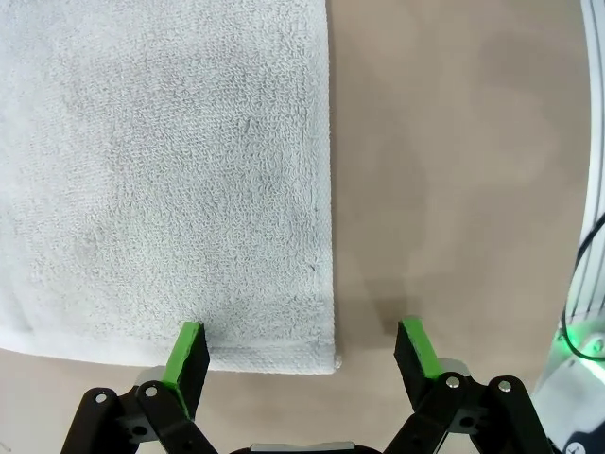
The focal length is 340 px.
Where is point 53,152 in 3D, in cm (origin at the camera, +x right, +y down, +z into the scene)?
(-11.1, -3.6, 12.3)

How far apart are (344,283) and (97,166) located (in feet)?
0.380

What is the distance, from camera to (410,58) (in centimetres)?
11.2

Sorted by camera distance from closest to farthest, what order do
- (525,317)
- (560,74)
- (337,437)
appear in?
(560,74) < (525,317) < (337,437)

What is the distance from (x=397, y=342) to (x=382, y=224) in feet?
0.160

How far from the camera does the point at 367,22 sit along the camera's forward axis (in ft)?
0.354

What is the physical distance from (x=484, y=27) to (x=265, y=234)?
0.406ft

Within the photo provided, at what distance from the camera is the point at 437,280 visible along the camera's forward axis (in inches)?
5.57

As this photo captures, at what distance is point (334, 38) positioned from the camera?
110mm

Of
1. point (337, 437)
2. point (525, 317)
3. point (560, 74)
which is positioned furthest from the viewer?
point (337, 437)

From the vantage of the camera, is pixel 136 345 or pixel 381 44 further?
pixel 136 345

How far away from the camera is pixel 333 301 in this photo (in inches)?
5.70

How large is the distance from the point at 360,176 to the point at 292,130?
1.21 inches

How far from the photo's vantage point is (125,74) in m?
0.113

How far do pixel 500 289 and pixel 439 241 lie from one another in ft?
0.147

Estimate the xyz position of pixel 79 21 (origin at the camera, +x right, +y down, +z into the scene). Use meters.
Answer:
(-0.094, -0.090, 0.104)

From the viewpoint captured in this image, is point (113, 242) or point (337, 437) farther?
point (337, 437)

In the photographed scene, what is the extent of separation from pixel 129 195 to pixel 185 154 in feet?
0.100

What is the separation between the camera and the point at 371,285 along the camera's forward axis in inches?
5.60

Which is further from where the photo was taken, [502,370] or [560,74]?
[502,370]

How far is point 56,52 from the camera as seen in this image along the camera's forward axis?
10.8 cm

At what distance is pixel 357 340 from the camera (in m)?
0.152

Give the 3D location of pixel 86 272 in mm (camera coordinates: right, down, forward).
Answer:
(-103, 19, 142)
